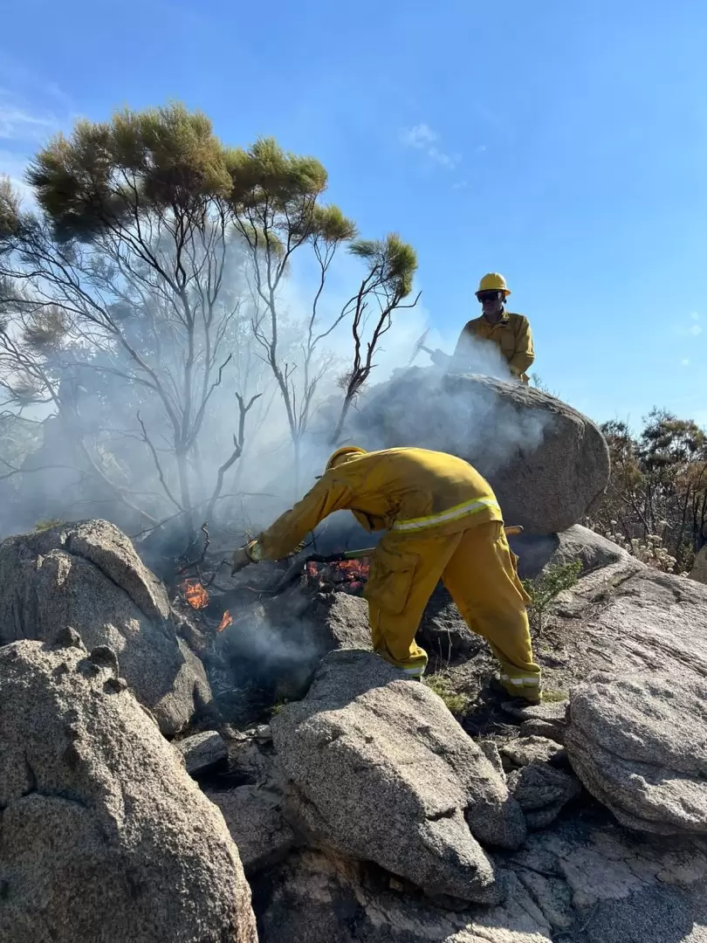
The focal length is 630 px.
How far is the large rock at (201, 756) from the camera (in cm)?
279.3
